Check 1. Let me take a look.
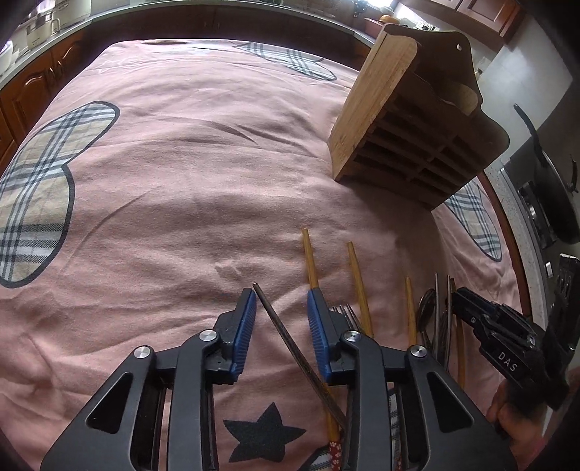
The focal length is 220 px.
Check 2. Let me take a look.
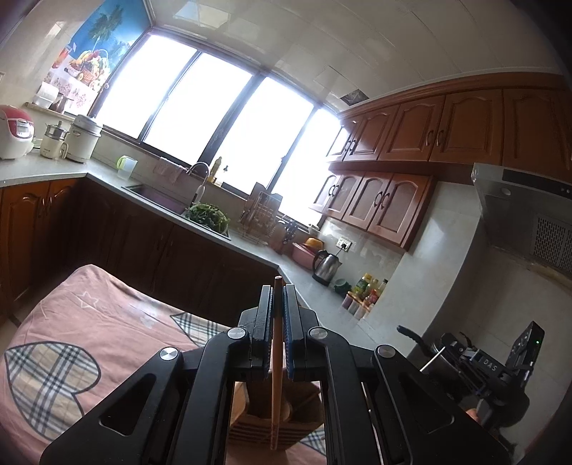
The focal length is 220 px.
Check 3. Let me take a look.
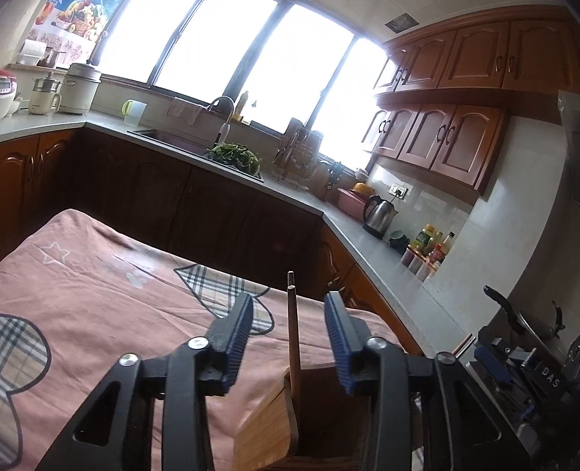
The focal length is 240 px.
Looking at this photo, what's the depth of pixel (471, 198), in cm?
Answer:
88.3cm.
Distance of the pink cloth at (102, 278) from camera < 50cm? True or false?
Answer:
True.
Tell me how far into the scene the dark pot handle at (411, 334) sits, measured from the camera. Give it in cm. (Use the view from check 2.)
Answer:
Roughly 57.5cm.
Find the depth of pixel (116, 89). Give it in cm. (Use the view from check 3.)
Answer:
121.2cm.
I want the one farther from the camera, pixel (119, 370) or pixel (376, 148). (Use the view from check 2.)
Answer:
Pixel (376, 148), I'd say.
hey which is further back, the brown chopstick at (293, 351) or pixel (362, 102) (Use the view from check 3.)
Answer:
That would be pixel (362, 102).
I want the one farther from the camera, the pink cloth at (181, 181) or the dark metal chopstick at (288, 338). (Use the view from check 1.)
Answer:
the pink cloth
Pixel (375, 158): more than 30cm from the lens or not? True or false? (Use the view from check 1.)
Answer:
False.
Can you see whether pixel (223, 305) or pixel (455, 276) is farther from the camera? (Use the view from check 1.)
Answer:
Pixel (455, 276), I'd say.
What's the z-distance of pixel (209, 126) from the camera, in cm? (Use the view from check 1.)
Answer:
About 17.4cm from the camera.
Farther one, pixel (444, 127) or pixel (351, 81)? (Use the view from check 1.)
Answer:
My answer is pixel (351, 81).
